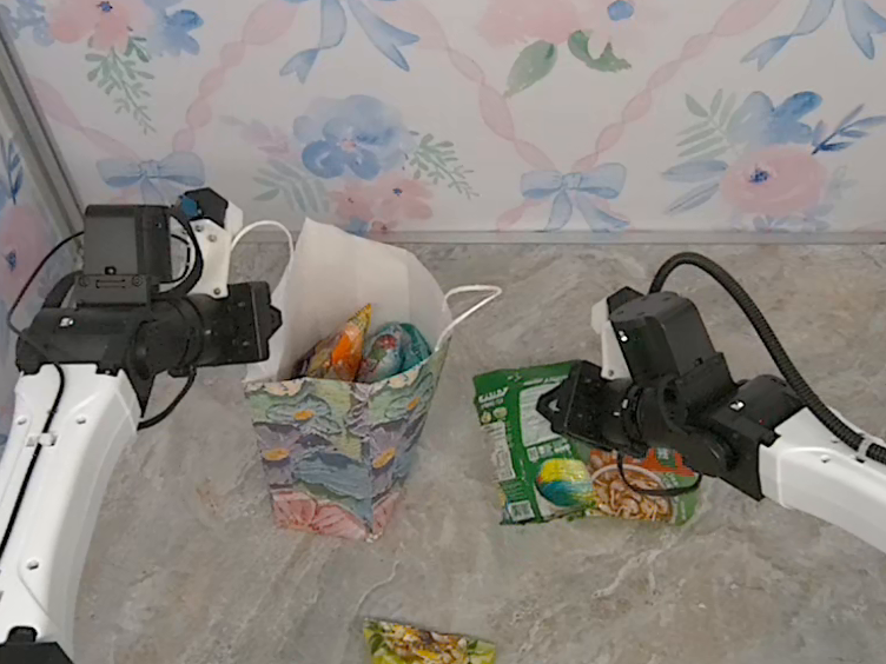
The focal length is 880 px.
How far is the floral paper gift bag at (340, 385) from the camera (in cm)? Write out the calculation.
Actual span ≈ 32.7 cm
Endpoints: (303, 533), (377, 237)
Span in the image = √((377 − 303)² + (533 − 237)²) = 305 px
Distance from the camera = focal length × actual span / span in the image = 880 × 32.7 / 305 = 94.3 cm
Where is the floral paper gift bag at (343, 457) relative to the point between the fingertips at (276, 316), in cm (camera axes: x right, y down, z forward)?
6.1, 13.5, 1.6
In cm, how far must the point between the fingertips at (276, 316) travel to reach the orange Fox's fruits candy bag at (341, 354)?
9.1
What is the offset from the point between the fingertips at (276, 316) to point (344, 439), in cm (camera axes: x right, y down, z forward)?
6.4, 11.5, -0.4
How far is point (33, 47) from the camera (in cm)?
103.1
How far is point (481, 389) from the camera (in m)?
0.94
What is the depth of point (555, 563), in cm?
93.4
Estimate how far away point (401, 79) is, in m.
1.08
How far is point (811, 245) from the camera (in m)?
1.24
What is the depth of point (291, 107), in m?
1.10
